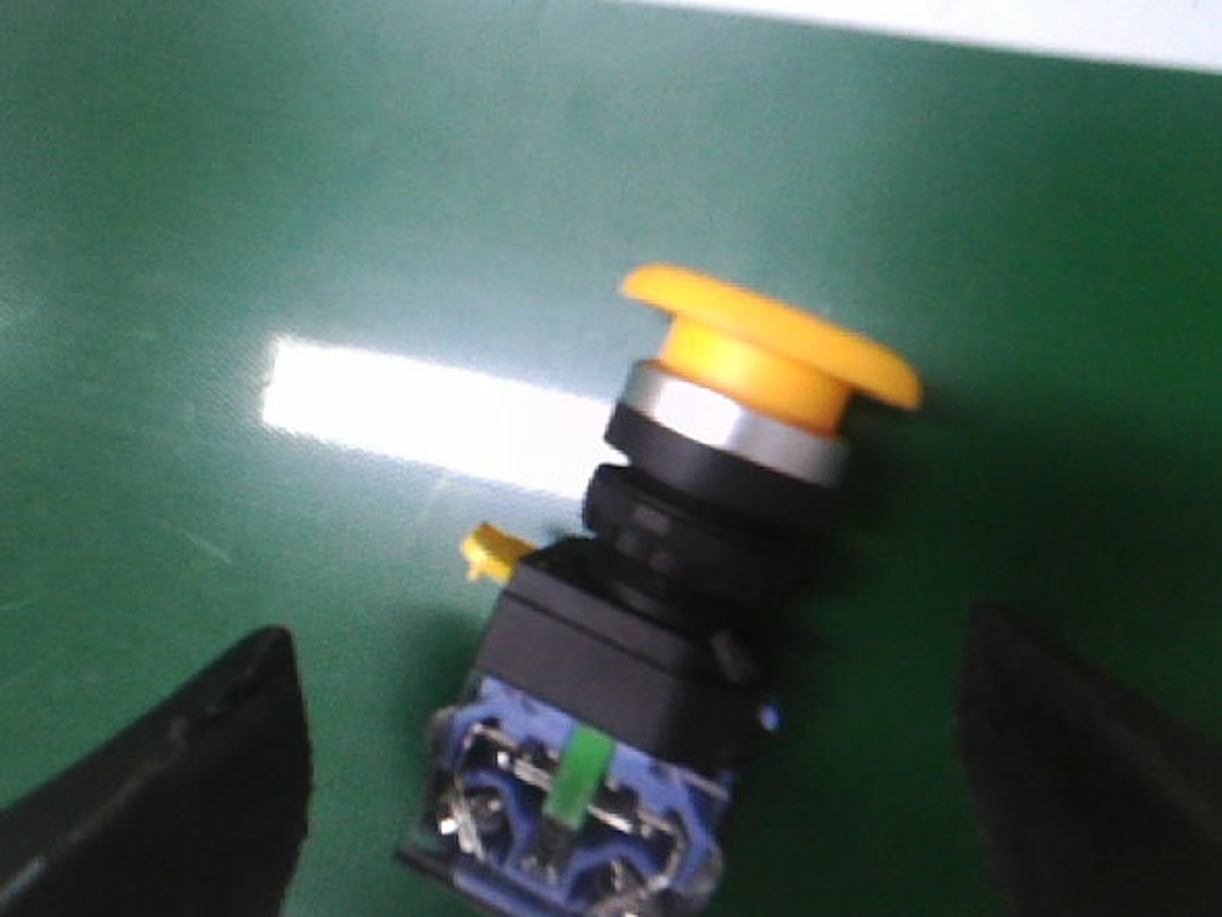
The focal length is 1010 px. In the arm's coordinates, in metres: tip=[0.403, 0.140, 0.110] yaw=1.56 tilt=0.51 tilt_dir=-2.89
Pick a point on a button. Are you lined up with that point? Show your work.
Button: at (579, 773)
Where the gripper would land: (647, 697)
Offset right in the picture ≈ -0.008 m
Offset up in the picture ≈ -0.008 m
Picture right, in the arm's axes = (cos(yaw), sin(yaw)) = (cos(1.56), sin(1.56)) = (0.011, 1.000)
Picture up, in the arm's axes = (-sin(yaw), cos(yaw)) = (-1.000, 0.011)
Move = offset right * picture right + offset up * picture up = -0.008 * (0.011, 1.000) + (-0.008) * (-1.000, 0.011) = (0.008, -0.008) m
Target = tip + move = (0.403, 0.140) + (0.008, -0.008) = (0.411, 0.132) m
Length of the move = sqrt(0.008^2 + (-0.008)^2) = 0.011 m
Lined up (within 0.02 m)? 0.011 < 0.02, so yes
